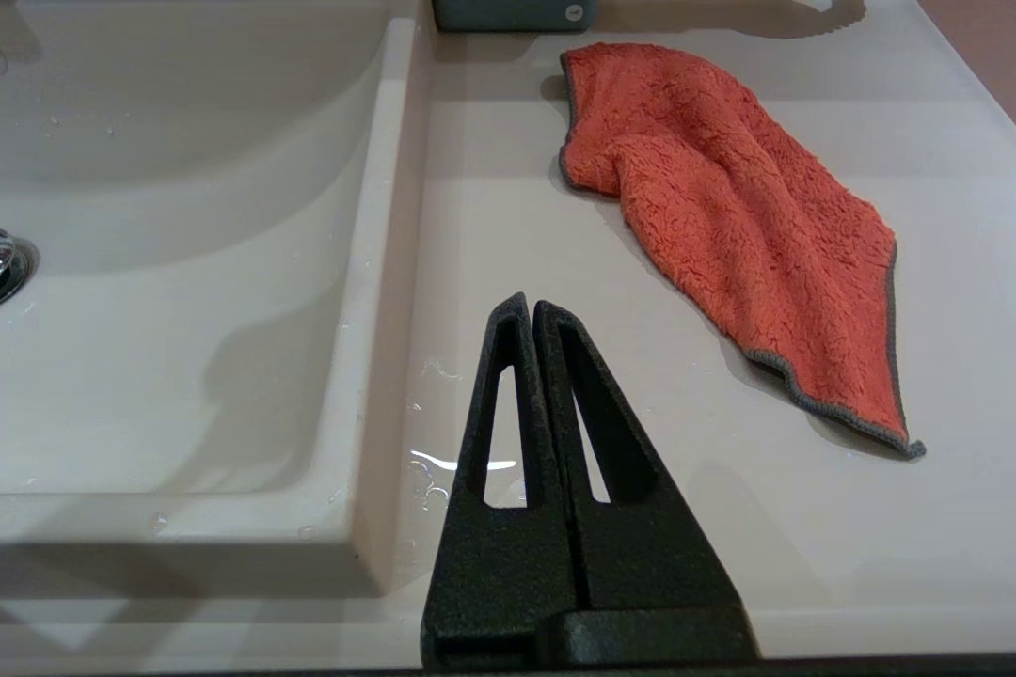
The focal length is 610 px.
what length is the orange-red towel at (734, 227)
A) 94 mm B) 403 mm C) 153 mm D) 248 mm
D)
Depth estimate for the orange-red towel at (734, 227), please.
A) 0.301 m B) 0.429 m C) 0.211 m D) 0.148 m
A)
